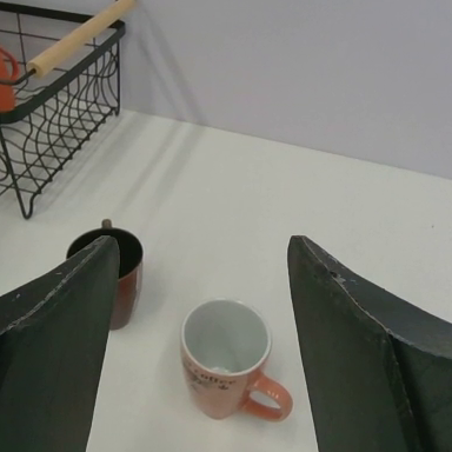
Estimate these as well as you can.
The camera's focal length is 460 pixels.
(1) Is the orange mug near (226,338) within a radius of 0.5 m around the gripper fingertips? Yes or no?
Solution: yes
(2) If the gripper moves 0.34 m in the direction it points, is it still short of the dark brown mug near (132,250), or not? Yes or no?
Solution: no
(3) In the photo, does the dark brown mug near (132,250) appear to the left of the hand? Yes or no?
Solution: yes
